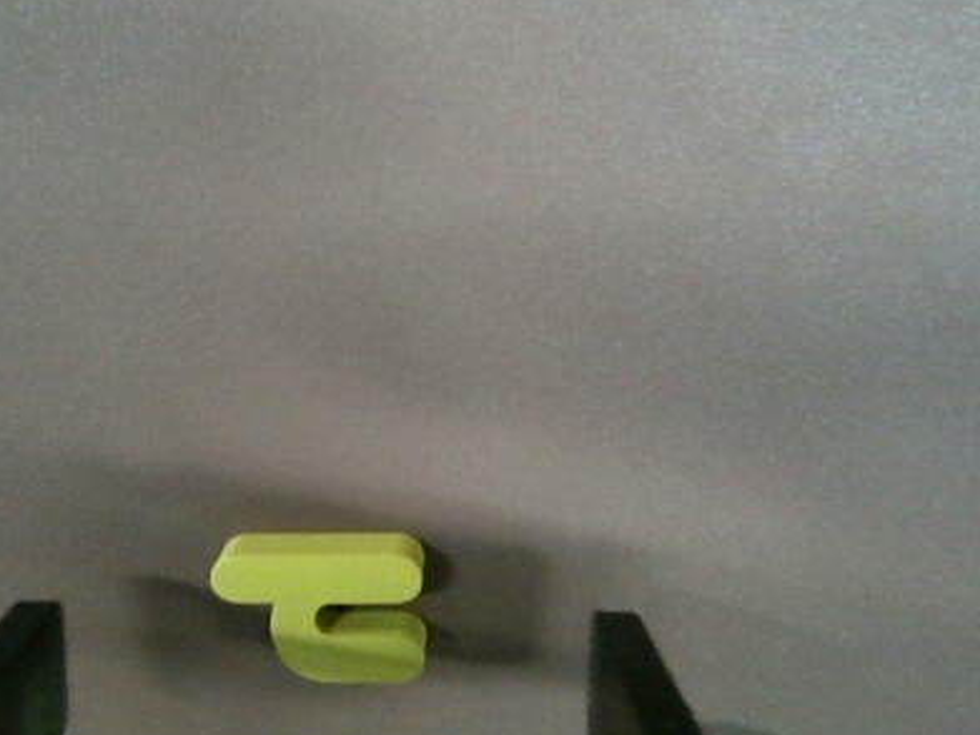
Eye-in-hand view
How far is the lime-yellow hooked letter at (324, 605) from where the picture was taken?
About 0.16 m.
